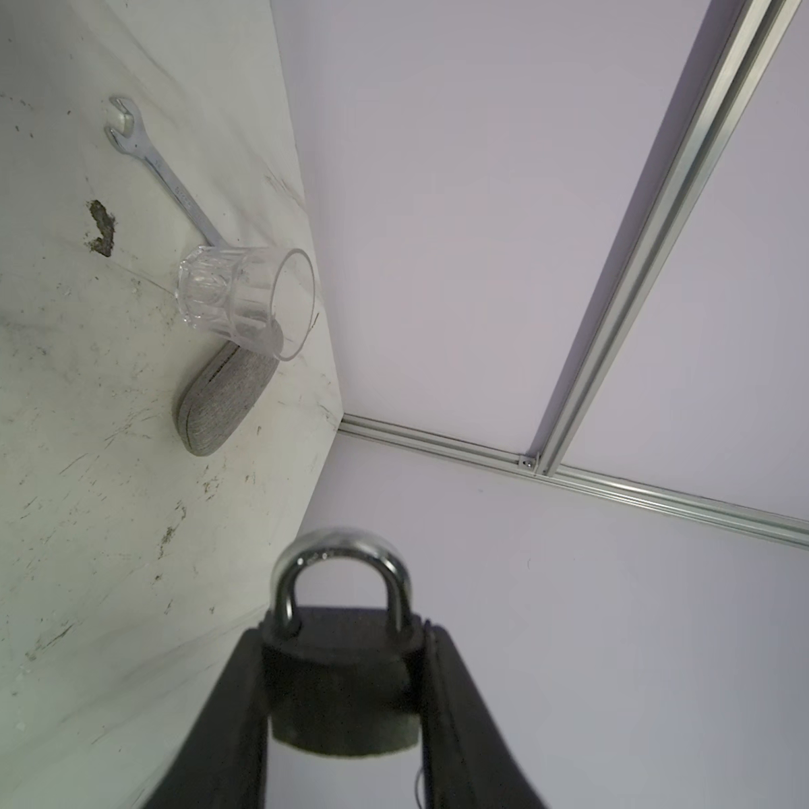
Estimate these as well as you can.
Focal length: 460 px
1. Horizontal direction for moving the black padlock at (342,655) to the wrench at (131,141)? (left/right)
left
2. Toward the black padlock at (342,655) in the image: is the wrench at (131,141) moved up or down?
down
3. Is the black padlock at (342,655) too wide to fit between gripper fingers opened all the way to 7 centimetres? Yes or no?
No
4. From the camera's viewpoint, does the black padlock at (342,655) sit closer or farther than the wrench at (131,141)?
closer
